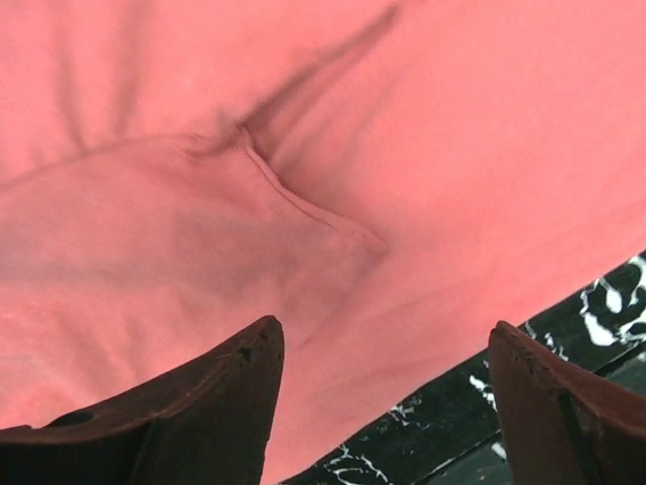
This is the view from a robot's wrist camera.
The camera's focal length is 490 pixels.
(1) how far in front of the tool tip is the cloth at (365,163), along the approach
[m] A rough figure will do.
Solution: Depth-wise, along the approach, the cloth lies in front of the fingers by 0.07 m.
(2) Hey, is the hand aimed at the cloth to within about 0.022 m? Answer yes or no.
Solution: Yes
